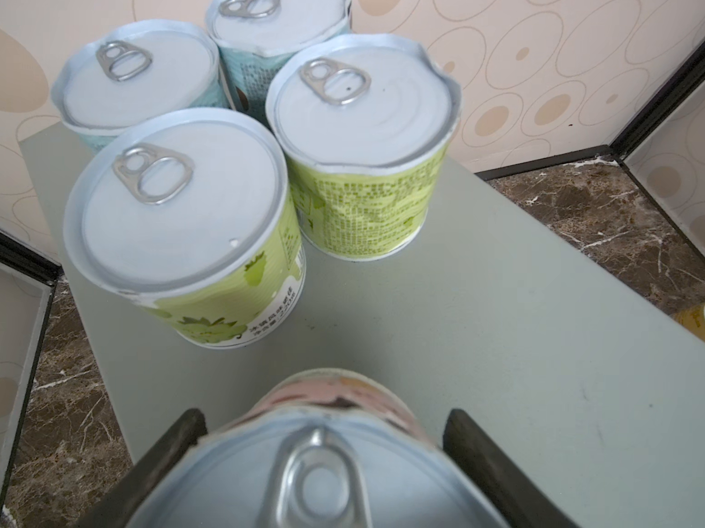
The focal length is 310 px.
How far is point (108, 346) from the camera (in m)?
0.14
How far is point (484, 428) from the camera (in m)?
0.12
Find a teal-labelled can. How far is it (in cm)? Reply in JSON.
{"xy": [149, 71], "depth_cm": 14.1}
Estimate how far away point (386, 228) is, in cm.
13.3
